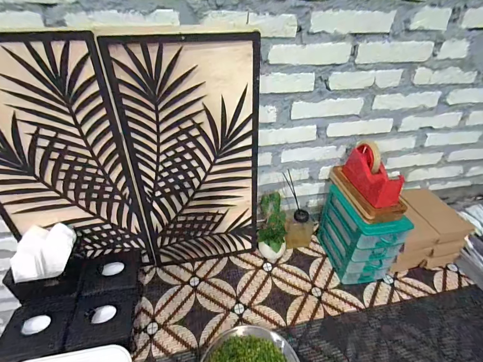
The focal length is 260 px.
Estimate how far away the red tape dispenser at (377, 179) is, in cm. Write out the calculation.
Edge pixels: (351, 150), (398, 203)
Real size ≈ 17.5 cm
Size in pixels = √((398 - 351)² + (203 - 150)²) = 71 px
Distance from the camera = focal length · real size / size in pixels = 260 · 17.5 / 71 = 64.1 cm
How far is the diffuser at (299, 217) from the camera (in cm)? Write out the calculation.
Edge pixels: (289, 170), (292, 248)
Real size ≈ 23.6 cm
Size in pixels = √((292 - 289)² + (248 - 170)²) = 78 px
Distance from the camera = focal length · real size / size in pixels = 260 · 23.6 / 78 = 78.7 cm
